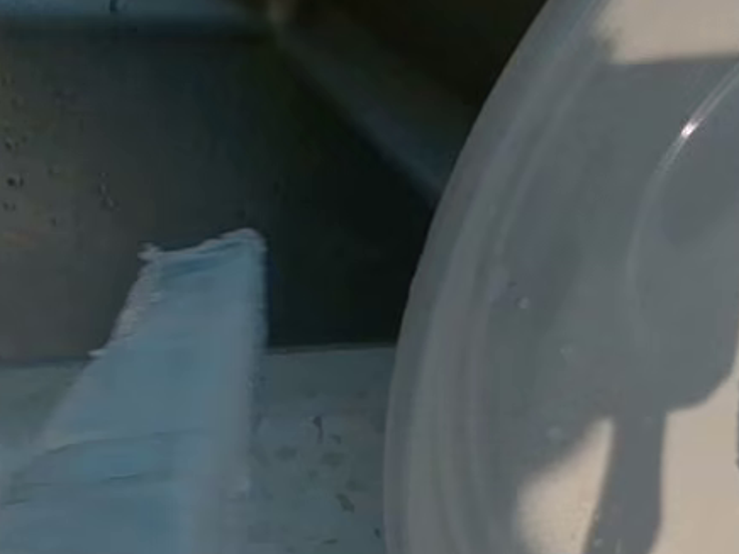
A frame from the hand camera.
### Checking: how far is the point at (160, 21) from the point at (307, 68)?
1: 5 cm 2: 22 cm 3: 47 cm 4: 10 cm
1: 5 cm

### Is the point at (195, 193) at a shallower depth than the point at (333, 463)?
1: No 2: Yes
1: No

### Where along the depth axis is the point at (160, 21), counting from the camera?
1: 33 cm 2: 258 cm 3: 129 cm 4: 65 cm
1: 33 cm

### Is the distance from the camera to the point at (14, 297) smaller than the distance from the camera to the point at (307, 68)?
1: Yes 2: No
1: Yes

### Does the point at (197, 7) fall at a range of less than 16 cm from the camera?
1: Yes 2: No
2: No

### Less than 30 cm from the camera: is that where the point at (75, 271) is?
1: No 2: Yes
2: Yes

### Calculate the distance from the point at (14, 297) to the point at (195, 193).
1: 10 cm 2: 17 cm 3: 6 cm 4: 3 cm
3: 6 cm

